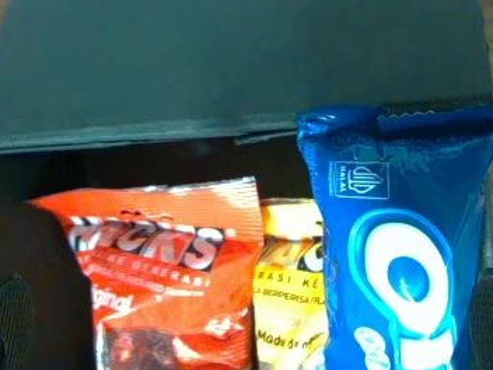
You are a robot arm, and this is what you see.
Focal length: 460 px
**Question:** From the camera's view, is the gripper positioned to the right of the yellow snack bag at pixel (289,295)? Return JSON.
**Answer:** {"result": false}

**Question:** What 3D move in camera directions (left/right, up/down, forward/back) takes the small blue packet at pixel (398,167) to the position of the yellow snack bag at pixel (289,295)? (in centimetres) A rough figure will do. Use signs: + is right and down and forward. Return JSON.
**Answer:** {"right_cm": -3, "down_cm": 5, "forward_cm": 5}

